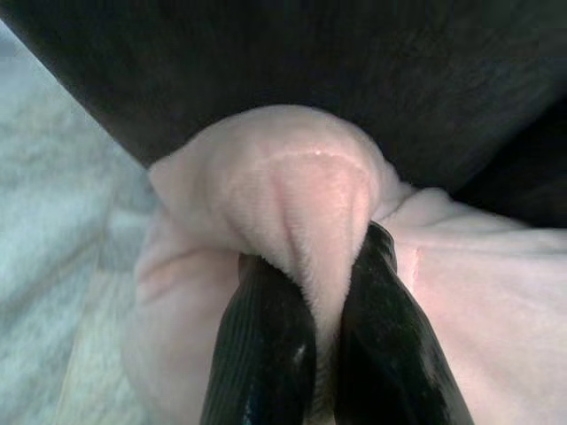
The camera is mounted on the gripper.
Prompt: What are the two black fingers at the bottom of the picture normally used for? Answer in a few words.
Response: gripping objects

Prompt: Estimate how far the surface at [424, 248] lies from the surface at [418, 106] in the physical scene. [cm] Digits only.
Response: 5.9

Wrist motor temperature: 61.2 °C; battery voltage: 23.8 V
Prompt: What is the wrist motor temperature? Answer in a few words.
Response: 61.2 °C

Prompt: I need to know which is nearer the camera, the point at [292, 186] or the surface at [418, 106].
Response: point at [292, 186]

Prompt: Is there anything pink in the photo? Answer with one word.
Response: Yes

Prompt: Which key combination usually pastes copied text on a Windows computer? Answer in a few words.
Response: Ctrl+V

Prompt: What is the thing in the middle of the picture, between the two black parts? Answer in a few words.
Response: a soft, fuzzy cloth

